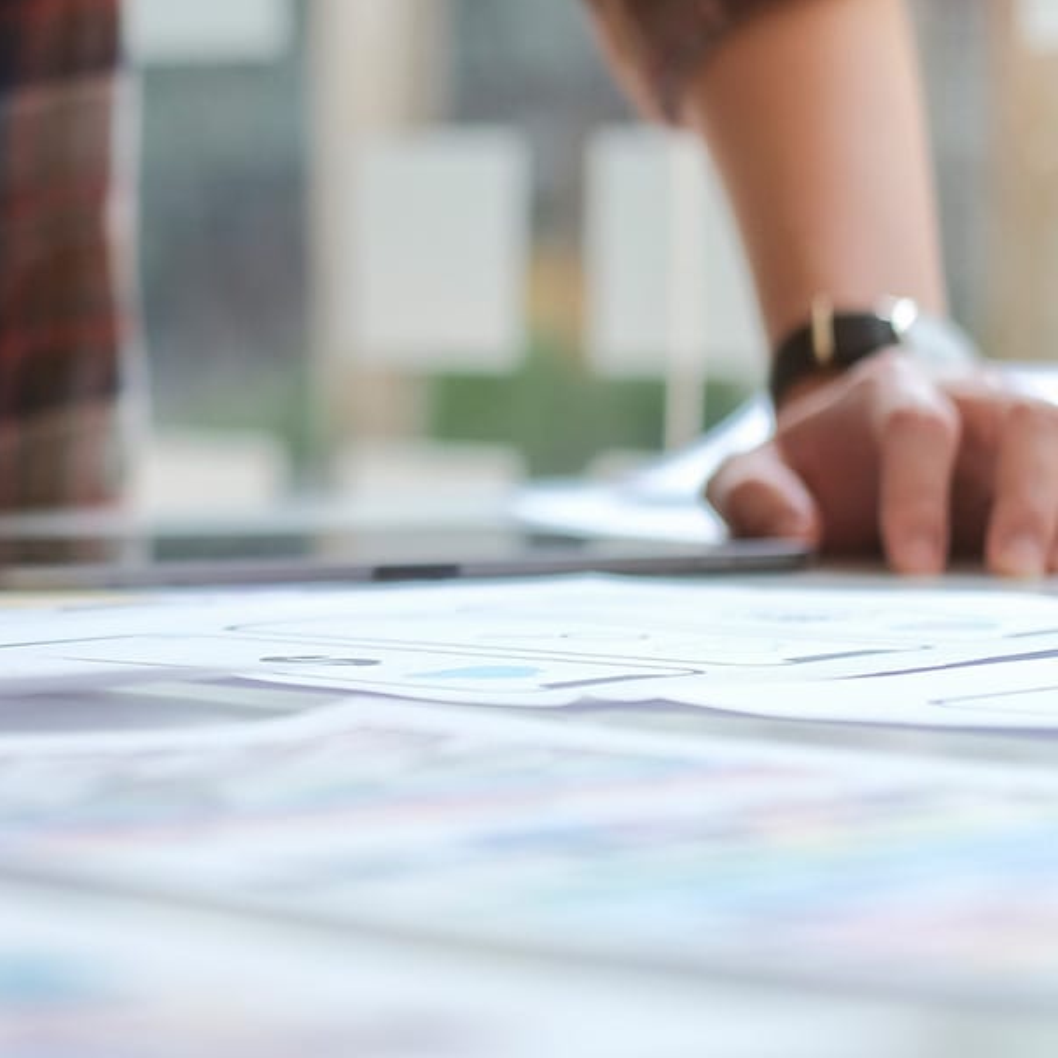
the wristwatch depth estimate = 1114 mm.
the tablet camera range = 1038 mm.
point x=6, y=442 camera distance = 1287 mm.
point x=932, y=503 range from camera = 1008 mm.
distance from camera to point x=832, y=461 = 1058 mm.
